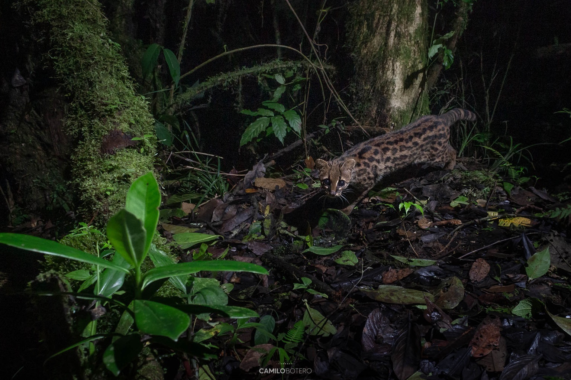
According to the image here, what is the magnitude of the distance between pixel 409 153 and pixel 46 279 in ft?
15.6

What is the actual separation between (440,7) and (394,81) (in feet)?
4.54

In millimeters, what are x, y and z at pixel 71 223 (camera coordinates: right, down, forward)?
(-1917, 300, 3010)

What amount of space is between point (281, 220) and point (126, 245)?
8.07ft

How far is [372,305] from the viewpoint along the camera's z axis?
2324 mm

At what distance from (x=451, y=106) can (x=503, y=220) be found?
294 cm

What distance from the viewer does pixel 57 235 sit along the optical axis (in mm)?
3160

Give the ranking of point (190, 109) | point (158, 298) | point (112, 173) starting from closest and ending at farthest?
point (158, 298), point (112, 173), point (190, 109)

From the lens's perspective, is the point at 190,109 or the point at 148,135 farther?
the point at 190,109

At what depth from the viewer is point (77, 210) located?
2629mm

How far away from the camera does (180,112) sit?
5145 mm

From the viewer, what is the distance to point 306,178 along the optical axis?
15.8 ft

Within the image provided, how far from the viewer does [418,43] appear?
4.72m

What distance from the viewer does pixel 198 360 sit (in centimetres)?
168

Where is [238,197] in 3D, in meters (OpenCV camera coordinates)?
(-0.60, 0.09, 4.28)

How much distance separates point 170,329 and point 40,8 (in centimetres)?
309

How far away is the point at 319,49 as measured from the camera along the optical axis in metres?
5.33

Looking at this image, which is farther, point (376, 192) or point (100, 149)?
point (376, 192)

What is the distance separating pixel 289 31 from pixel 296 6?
1.30 ft

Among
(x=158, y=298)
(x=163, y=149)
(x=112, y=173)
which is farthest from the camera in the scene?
(x=163, y=149)

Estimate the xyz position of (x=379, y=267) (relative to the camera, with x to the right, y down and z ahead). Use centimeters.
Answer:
(78, 65, 280)

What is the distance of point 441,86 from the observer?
18.5 ft
